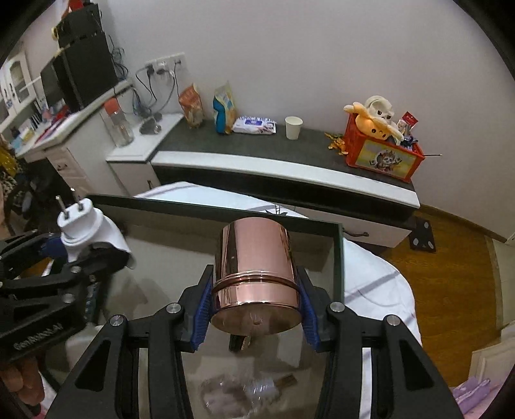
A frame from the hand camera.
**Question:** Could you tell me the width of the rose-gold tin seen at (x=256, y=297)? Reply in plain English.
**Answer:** The breadth of the rose-gold tin seen at (x=256, y=297) is about 4.0 centimetres.

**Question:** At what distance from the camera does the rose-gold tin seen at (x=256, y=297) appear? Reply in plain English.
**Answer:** The estimated depth of the rose-gold tin seen at (x=256, y=297) from the camera is 7.9 centimetres.

